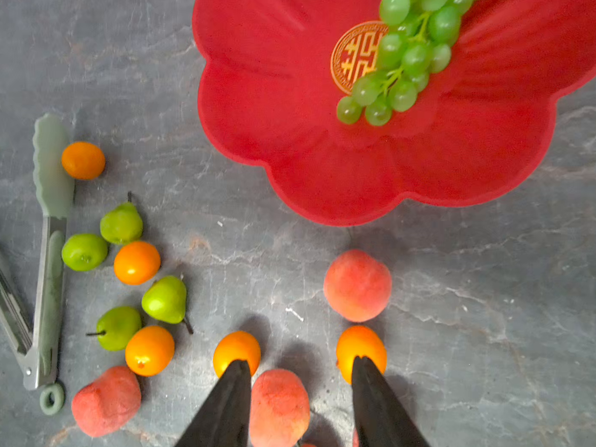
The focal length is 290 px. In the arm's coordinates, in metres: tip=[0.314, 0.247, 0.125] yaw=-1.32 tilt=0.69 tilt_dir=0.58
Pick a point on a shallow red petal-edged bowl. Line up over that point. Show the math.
Shallow red petal-edged bowl: at (457, 151)
Going straight down, the gripper lands at: (344, 316)
Error right in the picture ≈ 0.076 m
Error up in the picture ≈ 0.100 m
Picture right, in the arm's axes = (cos(yaw), sin(yaw)) = (cos(-1.32), sin(-1.32)) = (0.248, -0.969)
Picture up, in the arm's axes = (-sin(yaw), cos(yaw)) = (0.969, 0.248)
Move = error right * picture right + error up * picture up = 0.076 * (0.248, -0.969) + 0.100 * (0.969, 0.248) = (0.116, -0.049) m
New position = tip + move = (0.314, 0.247) + (0.116, -0.049) = (0.430, 0.198) m
Distance to move = sqrt(0.116^2 + (-0.049)^2) = 0.126 m
Already lined up (within 0.02 m)? 0.126 >= 0.02, so no
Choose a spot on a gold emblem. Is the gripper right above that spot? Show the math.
Gold emblem: at (355, 49)
Going straight down, the gripper lands at: (344, 316)
Error right in the picture ≈ 0.014 m
Error up in the picture ≈ 0.192 m
Picture right, in the arm's axes = (cos(yaw), sin(yaw)) = (cos(-1.32), sin(-1.32)) = (0.248, -0.969)
Picture up, in the arm's axes = (-sin(yaw), cos(yaw)) = (0.969, 0.248)
Move = error right * picture right + error up * picture up = 0.014 * (0.248, -0.969) + 0.192 * (0.969, 0.248) = (0.190, 0.034) m
New position = tip + move = (0.314, 0.247) + (0.190, 0.034) = (0.504, 0.281) m
Distance to move = sqrt(0.190^2 + 0.034^2) = 0.193 m
Lined up (within 0.02 m)? 0.193 >= 0.02, so no
